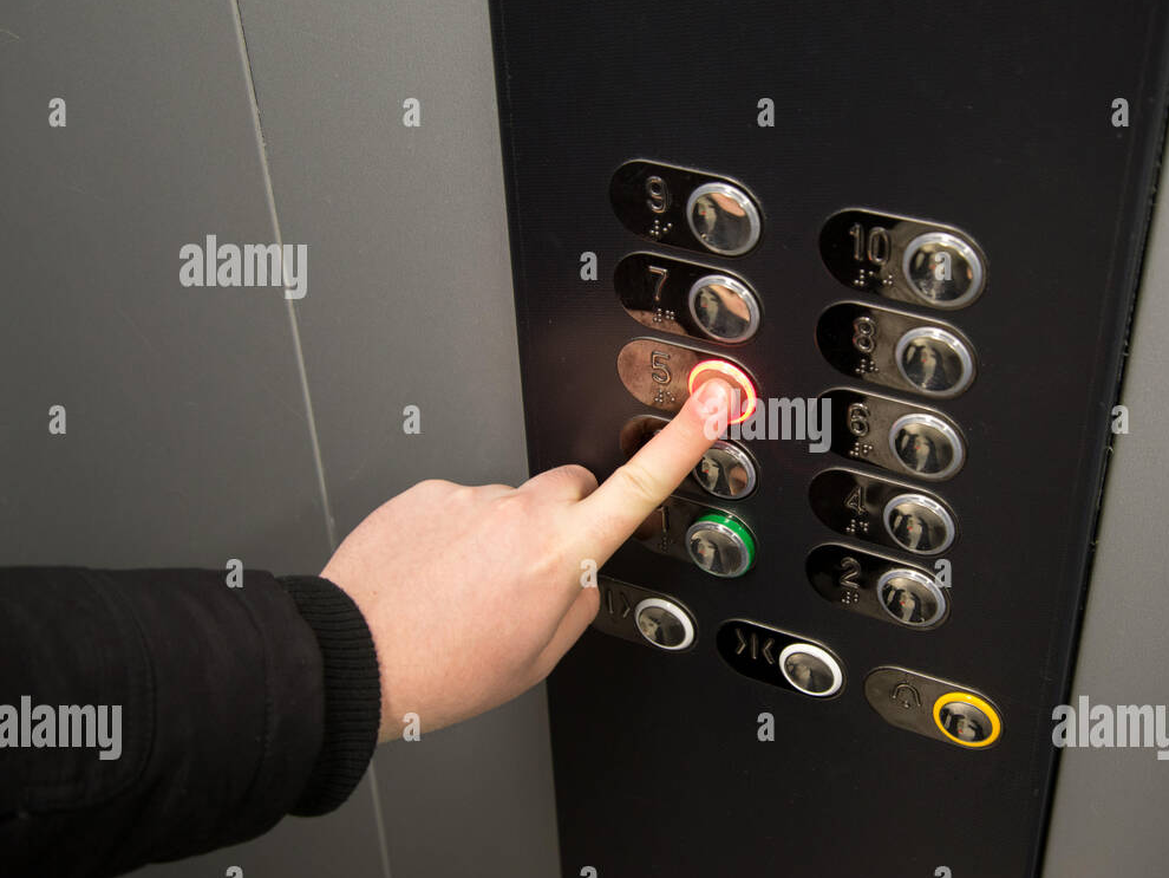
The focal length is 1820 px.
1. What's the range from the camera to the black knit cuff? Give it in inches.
Somewhere near 26.7 inches.
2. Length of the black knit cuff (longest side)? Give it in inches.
Around 3.2 inches, longest side.
